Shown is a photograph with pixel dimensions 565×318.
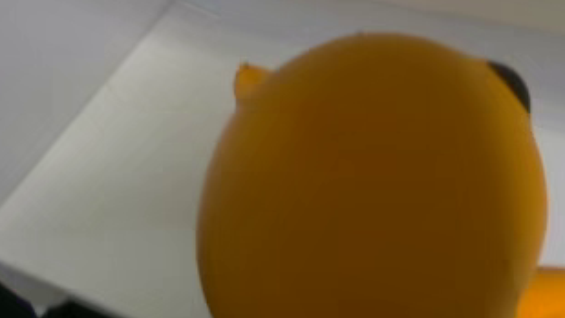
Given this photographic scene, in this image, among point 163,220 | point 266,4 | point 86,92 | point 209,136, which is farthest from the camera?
point 266,4

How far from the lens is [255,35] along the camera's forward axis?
0.32 meters

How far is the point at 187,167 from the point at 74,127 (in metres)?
0.07

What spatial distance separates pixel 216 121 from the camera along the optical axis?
28.6cm

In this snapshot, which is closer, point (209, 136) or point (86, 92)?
point (209, 136)

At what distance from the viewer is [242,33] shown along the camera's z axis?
318 millimetres

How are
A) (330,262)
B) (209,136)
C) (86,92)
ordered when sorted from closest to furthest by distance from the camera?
(330,262) → (209,136) → (86,92)

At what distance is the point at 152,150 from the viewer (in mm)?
282

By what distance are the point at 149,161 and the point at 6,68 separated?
73 millimetres

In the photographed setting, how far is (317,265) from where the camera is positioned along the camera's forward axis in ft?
0.24

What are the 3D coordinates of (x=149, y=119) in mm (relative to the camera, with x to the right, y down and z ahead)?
(-65, -20, 294)

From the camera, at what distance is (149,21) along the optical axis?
33.3 centimetres

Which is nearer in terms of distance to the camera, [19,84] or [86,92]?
[19,84]

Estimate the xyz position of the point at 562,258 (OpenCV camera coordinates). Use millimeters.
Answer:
(103, 37, 216)

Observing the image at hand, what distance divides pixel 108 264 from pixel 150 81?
10.1 cm

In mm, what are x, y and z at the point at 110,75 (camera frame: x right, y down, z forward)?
(-90, -44, 317)

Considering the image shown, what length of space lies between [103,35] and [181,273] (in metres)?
0.14

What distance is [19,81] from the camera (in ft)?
0.89

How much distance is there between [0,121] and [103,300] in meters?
0.09

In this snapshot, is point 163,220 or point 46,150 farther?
point 46,150

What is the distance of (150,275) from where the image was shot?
0.24m

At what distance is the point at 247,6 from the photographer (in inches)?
12.96

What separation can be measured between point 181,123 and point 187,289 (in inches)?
3.34
